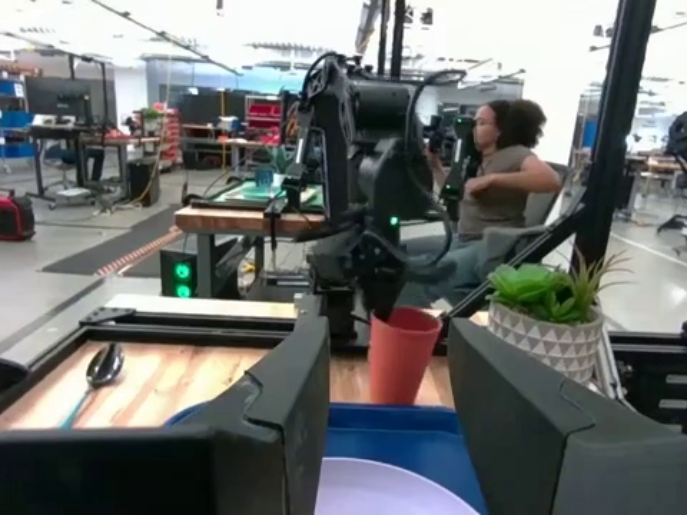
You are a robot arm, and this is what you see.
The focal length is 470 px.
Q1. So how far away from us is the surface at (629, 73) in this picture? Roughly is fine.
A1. Approx. 56 cm.

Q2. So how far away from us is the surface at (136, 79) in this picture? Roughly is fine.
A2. Approx. 507 cm.

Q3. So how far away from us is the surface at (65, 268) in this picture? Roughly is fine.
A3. Approx. 345 cm.

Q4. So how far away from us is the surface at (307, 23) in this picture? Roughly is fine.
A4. Approx. 459 cm.

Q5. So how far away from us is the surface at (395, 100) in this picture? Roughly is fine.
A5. Approx. 49 cm.

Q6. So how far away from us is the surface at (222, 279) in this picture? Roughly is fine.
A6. Approx. 202 cm.

